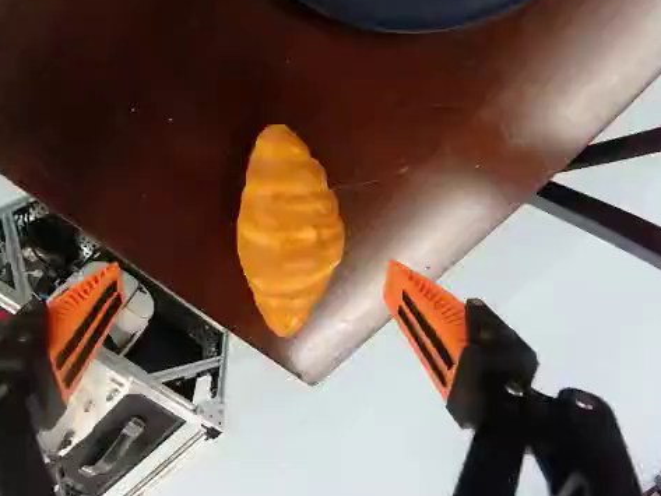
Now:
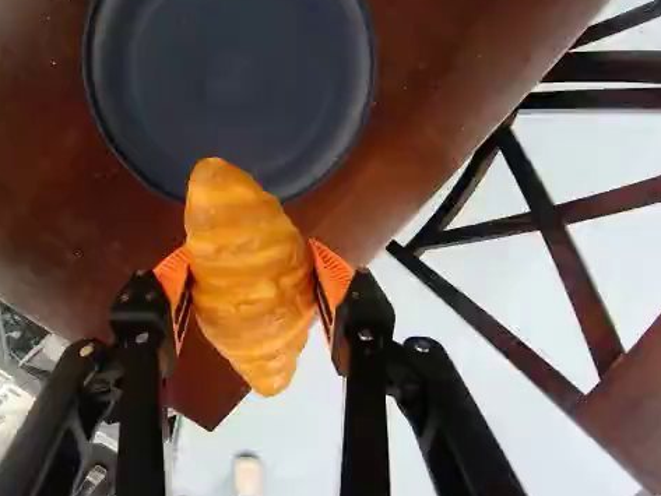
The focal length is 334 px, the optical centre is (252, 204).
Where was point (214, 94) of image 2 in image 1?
out of view
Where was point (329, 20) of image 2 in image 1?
out of view
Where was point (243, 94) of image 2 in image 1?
out of view
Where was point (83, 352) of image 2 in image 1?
on the gripper
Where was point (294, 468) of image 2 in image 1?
[326, 423]
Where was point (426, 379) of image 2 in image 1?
on the gripper
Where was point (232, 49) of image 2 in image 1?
out of view
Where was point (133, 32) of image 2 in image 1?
out of view
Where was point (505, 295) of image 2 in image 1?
[574, 250]
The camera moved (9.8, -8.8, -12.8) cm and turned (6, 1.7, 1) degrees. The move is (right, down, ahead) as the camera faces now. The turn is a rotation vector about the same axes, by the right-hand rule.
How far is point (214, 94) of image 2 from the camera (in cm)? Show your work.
Same point in image 1: out of view, so can't triangulate
Depth by eye ≈ 31.1 cm
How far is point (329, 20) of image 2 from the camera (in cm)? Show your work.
Same point in image 1: out of view, so can't triangulate
Depth by eye ≈ 29.5 cm
